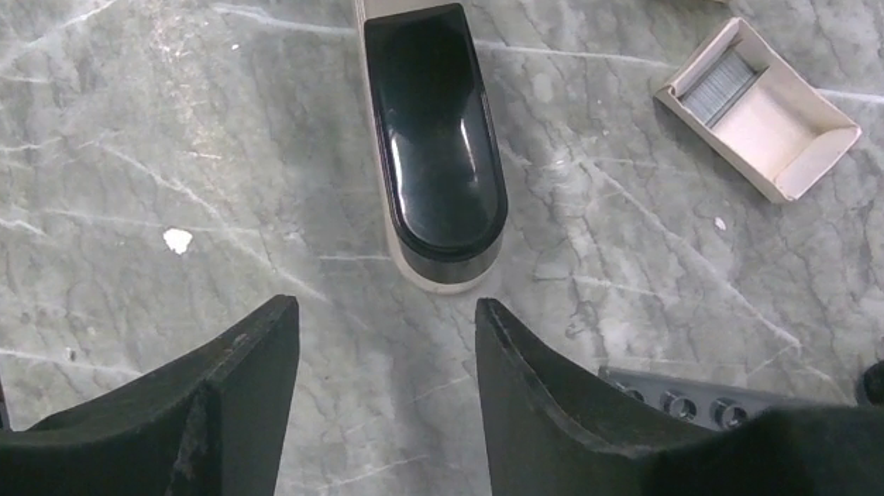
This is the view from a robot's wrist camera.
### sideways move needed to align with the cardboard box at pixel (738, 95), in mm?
113 millimetres right

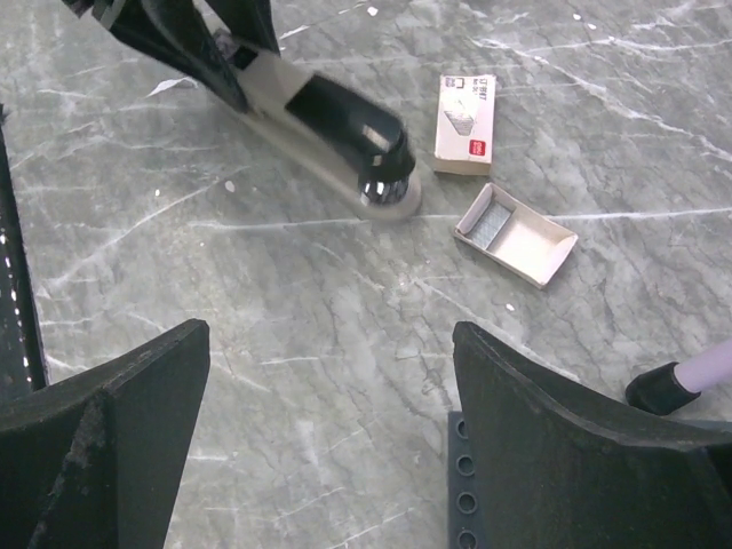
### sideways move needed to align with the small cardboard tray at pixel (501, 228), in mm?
86 millimetres right

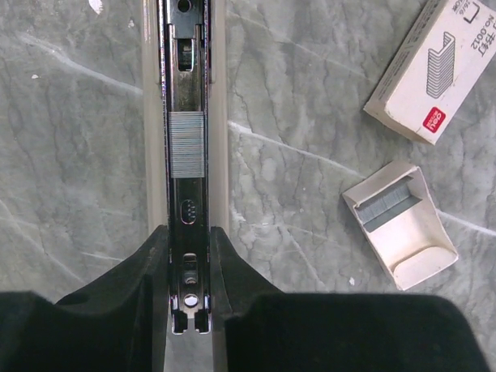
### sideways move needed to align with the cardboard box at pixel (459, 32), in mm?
103 millimetres right

